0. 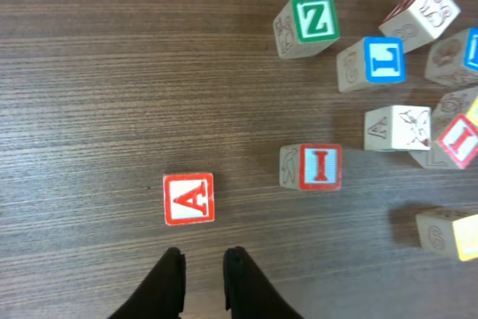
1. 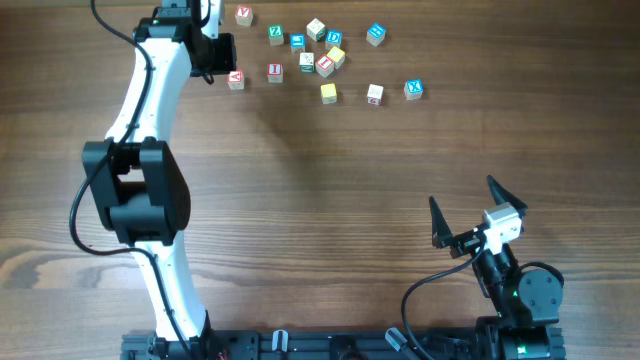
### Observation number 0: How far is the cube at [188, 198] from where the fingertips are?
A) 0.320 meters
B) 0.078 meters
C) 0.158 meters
B) 0.078 meters

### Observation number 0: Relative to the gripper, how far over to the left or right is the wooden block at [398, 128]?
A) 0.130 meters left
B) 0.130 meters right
B) 0.130 meters right

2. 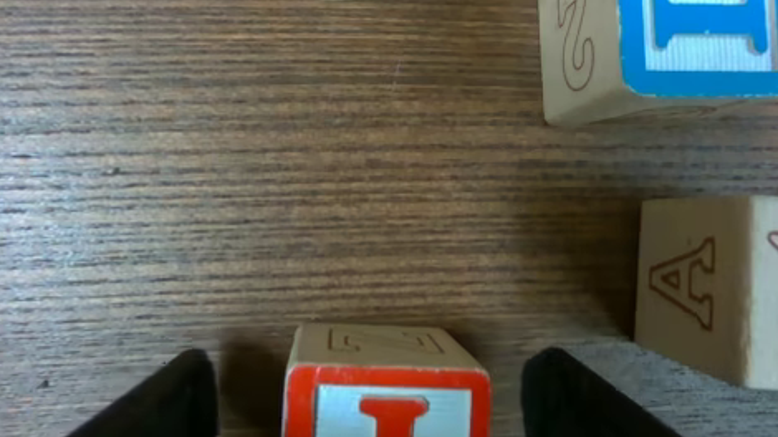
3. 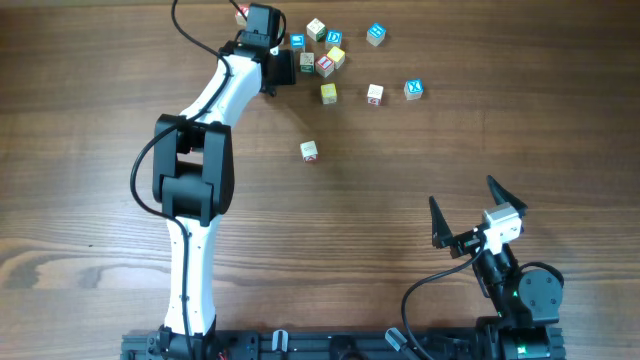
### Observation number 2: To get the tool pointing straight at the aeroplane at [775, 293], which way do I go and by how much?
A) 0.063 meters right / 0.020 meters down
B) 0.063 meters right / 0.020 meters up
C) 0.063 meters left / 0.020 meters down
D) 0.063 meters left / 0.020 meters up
B) 0.063 meters right / 0.020 meters up

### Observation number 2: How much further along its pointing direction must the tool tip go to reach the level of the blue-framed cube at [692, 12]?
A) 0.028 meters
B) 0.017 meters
B) 0.017 meters

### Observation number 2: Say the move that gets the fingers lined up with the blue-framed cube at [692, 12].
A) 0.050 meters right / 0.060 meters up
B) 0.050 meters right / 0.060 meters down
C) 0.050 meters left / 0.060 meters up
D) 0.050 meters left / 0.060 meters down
A) 0.050 meters right / 0.060 meters up

